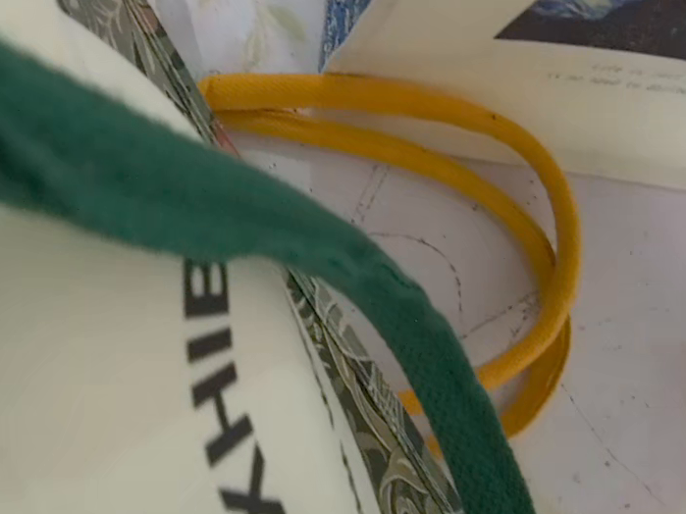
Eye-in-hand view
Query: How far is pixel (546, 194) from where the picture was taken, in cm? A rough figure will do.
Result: 37cm.
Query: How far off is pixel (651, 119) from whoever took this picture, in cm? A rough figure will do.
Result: 37cm.
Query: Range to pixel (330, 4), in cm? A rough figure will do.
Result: 35cm.
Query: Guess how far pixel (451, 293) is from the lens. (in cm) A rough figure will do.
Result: 35cm.
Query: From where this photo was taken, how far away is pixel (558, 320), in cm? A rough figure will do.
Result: 33cm.
